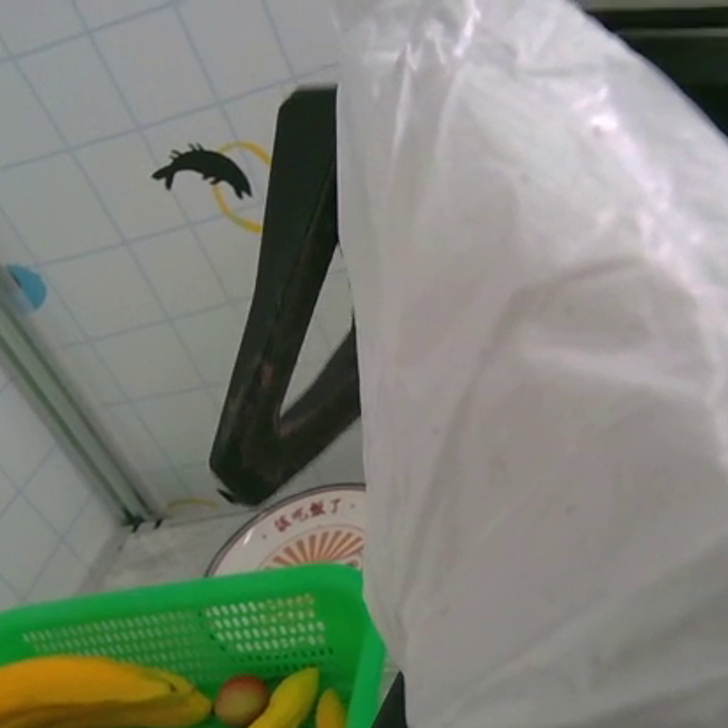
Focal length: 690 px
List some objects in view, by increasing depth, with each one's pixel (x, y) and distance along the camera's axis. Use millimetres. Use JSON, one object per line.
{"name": "small brown round fruit", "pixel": [242, 700], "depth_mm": 483}
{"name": "white decorated plate", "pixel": [326, 524], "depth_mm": 660}

